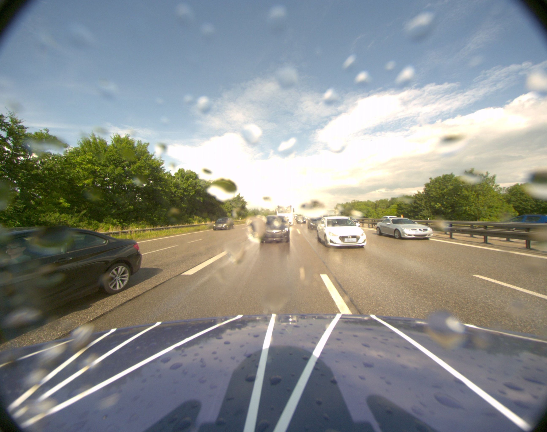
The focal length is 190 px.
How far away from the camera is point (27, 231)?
1116 cm

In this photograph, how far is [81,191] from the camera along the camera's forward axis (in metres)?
15.2

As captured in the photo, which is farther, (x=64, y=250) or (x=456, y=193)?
(x=456, y=193)

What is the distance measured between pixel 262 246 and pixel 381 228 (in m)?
8.47

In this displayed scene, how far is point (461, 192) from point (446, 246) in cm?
4196

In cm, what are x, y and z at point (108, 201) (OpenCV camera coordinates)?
(-1604, -161, 1856)

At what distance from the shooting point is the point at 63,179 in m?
14.0

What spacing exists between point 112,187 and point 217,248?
16171 mm

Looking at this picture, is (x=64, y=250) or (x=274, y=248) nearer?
(x=64, y=250)

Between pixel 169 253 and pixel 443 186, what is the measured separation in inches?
2302

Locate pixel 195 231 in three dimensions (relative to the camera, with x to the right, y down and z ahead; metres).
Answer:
(-9.58, 1.58, 23.33)

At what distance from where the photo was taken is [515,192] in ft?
200

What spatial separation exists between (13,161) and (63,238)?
48.5ft

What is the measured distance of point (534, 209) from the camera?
55144 millimetres

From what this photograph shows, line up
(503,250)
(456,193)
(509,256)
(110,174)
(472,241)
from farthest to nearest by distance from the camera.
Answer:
1. (456,193)
2. (110,174)
3. (472,241)
4. (503,250)
5. (509,256)

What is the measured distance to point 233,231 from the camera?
21.8 metres

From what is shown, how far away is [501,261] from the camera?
20.8ft

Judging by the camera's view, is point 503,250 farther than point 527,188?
No

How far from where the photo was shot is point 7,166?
443 inches

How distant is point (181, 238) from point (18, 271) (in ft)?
44.4

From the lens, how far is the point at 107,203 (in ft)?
57.5

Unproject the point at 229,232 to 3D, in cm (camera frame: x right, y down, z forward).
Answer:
(-468, 154, 1994)

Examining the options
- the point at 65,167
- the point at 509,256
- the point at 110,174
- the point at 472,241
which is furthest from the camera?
the point at 110,174
